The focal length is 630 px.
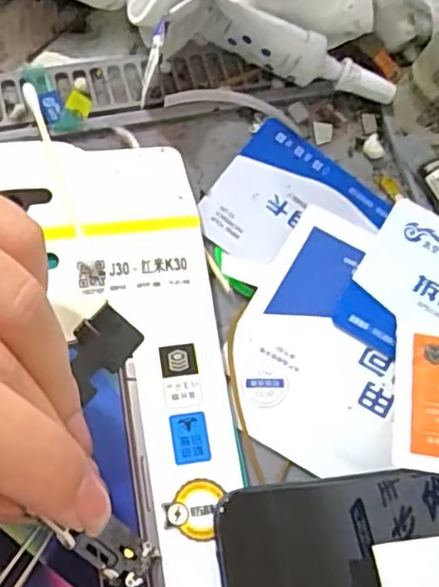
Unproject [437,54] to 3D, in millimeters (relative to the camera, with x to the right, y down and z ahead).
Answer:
(75, -82, 228)

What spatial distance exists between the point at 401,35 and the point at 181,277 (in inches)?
5.18

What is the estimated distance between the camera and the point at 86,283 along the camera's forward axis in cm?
20.5

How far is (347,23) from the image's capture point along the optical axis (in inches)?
9.73

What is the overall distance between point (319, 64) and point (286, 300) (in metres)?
0.090

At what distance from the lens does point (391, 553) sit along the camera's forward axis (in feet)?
0.547

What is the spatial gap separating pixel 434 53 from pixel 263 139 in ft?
0.213

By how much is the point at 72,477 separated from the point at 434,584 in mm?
98

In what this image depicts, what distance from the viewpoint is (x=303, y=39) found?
232mm

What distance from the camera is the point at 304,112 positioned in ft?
0.818

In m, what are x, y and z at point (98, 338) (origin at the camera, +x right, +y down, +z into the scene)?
(-0.040, 0.015, 0.201)

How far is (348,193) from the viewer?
0.238 meters

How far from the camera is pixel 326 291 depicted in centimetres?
21.8

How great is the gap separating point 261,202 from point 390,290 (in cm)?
5.5

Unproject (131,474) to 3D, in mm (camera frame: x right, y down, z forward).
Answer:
(-27, 56, 189)

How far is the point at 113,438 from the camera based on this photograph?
19.2 cm

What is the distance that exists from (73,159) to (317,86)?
100 millimetres

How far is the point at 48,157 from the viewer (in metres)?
0.218
